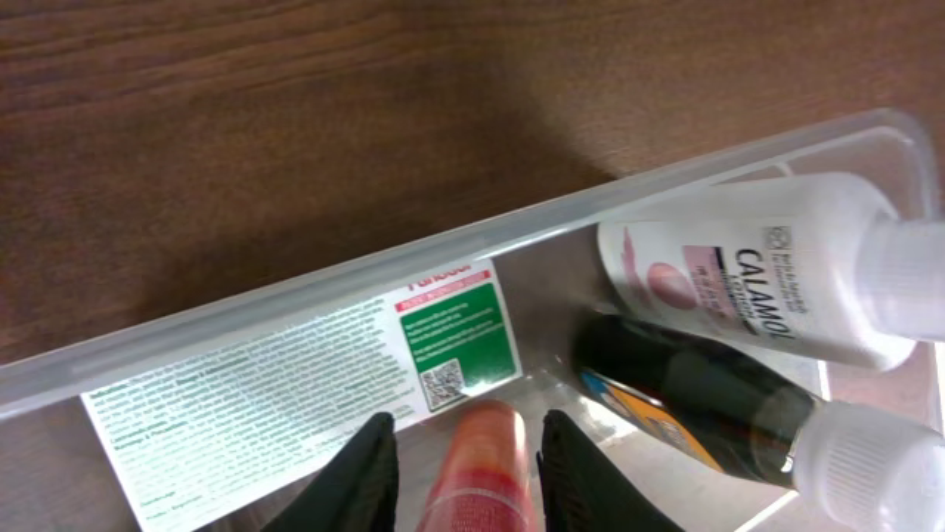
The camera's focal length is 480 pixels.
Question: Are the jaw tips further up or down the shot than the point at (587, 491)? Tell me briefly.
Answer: The jaw tips are further up in the shot.

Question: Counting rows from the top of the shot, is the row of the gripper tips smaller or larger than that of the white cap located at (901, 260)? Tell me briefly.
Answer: The row number is larger for the gripper tips.

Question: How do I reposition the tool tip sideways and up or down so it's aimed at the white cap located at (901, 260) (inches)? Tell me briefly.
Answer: 4.1 inches to the right and 0.9 inches up, roughly.

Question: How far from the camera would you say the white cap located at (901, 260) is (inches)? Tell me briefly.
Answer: 4.5 inches, roughly.

